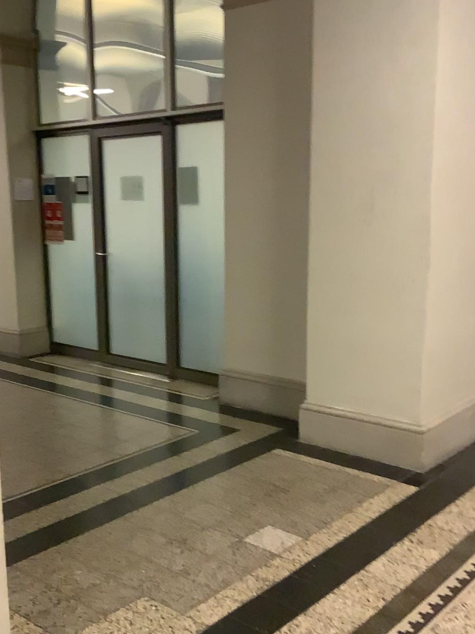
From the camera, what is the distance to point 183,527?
3393mm

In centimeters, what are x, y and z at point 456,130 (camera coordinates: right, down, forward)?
(117, -100, 402)

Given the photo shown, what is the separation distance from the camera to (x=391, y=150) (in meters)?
4.07

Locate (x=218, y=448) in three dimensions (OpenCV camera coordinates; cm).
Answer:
(-12, 80, 445)

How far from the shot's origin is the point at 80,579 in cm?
290

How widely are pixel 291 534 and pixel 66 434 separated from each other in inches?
74.5

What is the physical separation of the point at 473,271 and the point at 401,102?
3.61ft

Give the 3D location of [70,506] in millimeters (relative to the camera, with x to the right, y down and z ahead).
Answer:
(-829, 940, 3578)

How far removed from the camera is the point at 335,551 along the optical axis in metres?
3.19

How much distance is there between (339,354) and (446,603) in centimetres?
188

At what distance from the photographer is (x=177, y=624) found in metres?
2.61

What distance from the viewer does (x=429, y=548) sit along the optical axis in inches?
127

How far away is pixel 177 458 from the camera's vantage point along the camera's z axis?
4270 millimetres

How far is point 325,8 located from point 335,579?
3078 mm

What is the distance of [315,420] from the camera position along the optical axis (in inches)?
180

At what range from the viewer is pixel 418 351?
4.03 metres

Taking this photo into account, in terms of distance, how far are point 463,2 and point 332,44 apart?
2.34ft
